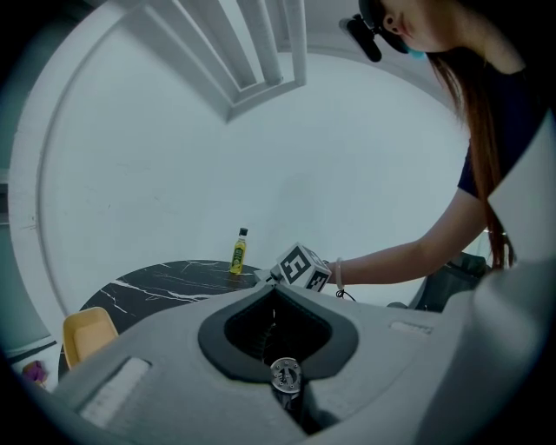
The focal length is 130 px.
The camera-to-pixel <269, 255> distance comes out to 34 inches.
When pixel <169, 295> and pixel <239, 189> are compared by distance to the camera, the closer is pixel <169, 295>.
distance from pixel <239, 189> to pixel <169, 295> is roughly 28 inches
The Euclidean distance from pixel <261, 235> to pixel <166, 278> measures 23 inches.
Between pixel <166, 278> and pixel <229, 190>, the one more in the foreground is pixel <166, 278>.
